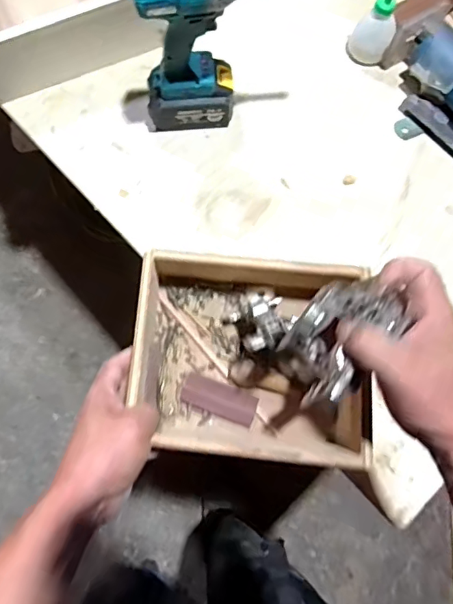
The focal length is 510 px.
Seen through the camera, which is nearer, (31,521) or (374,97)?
(31,521)

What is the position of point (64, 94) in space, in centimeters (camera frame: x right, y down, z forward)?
(-25.7, -32.8, 74.4)

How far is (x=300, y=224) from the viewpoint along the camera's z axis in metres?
0.701

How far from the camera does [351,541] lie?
1398 millimetres

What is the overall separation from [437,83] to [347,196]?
0.207 metres

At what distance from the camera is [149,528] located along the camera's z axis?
1387 millimetres

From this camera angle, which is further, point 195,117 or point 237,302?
point 195,117

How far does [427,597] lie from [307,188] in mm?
1131

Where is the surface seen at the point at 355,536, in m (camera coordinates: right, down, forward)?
(0.311, 0.569, 1.398)

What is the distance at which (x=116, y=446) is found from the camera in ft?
1.305

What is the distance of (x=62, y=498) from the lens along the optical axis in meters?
0.383

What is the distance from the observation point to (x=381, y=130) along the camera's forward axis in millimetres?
749

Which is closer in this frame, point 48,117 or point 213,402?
point 213,402

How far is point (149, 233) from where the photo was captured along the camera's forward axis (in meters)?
0.692

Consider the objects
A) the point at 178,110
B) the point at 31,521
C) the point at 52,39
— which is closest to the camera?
the point at 31,521

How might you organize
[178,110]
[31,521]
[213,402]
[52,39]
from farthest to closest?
[52,39] > [178,110] > [213,402] > [31,521]

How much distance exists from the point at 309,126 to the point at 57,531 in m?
0.613

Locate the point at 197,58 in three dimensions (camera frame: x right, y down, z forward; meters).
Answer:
(-0.038, -0.327, 0.640)

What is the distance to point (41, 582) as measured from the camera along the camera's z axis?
37.0cm

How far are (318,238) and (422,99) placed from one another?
10.70 inches

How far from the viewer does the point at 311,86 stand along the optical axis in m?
0.763

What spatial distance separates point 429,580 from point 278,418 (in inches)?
42.61

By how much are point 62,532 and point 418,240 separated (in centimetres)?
55.1
